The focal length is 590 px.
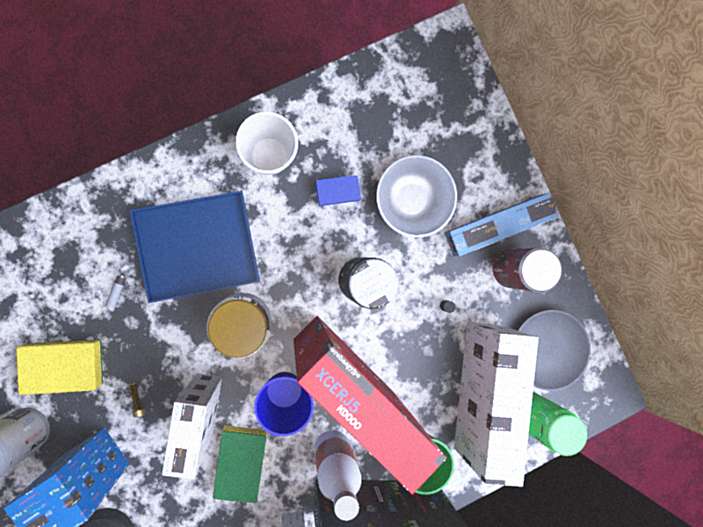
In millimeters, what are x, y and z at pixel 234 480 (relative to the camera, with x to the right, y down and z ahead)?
(-181, 334, 914)

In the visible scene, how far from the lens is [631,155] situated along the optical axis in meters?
0.75

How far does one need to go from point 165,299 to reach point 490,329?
1.631 ft

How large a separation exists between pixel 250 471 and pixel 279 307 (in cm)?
25.6

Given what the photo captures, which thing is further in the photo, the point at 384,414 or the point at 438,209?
the point at 438,209

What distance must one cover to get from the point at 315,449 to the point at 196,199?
1.425 ft

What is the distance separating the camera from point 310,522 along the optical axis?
3.157 ft

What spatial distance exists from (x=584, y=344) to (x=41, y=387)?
855 millimetres

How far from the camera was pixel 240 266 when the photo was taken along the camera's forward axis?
0.94m

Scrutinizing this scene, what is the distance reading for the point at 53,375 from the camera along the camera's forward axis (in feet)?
2.88

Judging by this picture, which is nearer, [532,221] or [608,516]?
[532,221]

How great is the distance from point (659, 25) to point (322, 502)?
0.74 metres

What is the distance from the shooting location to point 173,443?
29.54 inches

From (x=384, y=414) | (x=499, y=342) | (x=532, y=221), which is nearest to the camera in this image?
(x=384, y=414)

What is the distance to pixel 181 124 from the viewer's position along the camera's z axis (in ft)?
6.07

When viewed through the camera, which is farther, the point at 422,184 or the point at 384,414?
the point at 422,184

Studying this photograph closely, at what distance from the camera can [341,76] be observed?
0.96m

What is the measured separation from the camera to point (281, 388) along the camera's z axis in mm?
951

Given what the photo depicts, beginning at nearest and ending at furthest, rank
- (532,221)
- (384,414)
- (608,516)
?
(384,414)
(532,221)
(608,516)

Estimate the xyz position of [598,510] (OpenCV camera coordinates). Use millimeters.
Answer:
(540, 540, 1295)

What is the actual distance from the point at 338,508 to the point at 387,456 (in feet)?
0.48

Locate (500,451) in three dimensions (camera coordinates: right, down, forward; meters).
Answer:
(0.210, 0.264, 0.835)

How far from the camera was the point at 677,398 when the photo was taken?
0.92m
